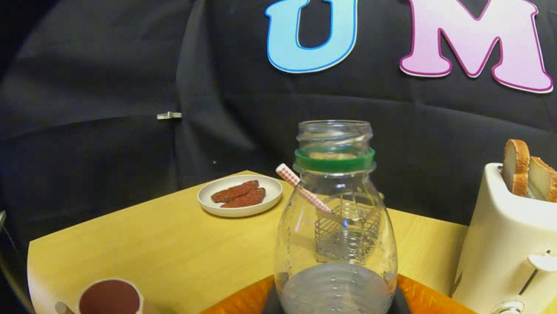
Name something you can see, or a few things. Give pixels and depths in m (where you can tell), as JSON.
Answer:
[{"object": "white toaster", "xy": [524, 252], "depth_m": 0.094}, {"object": "orange mat", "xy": [236, 311], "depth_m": 0.093}, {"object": "wooden table", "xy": [167, 252], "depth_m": 0.358}, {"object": "white cup", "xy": [110, 304]}, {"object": "clear plastic bottle", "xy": [335, 237]}]

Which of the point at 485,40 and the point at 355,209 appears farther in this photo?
the point at 485,40

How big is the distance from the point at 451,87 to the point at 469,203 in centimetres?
28.9

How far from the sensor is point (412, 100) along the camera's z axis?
44.5 centimetres

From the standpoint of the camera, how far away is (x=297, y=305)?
0.09 m

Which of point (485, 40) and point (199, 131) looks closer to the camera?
point (485, 40)

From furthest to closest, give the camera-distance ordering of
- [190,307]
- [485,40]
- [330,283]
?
[485,40], [190,307], [330,283]

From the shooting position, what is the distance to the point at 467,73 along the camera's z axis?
0.35 m

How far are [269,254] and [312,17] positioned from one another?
0.66m

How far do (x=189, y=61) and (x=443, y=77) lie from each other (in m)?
1.00

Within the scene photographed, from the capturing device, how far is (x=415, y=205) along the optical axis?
47.9cm

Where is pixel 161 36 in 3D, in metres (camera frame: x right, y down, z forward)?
(-0.589, -0.641, 0.901)

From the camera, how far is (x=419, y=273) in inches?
8.79

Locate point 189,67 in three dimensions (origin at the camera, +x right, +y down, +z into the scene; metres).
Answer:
(-0.424, -0.464, 0.985)

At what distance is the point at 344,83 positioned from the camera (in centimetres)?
54.8

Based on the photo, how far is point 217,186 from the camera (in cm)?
63.3

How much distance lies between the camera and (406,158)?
0.48 meters

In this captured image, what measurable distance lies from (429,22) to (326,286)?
58.1 cm
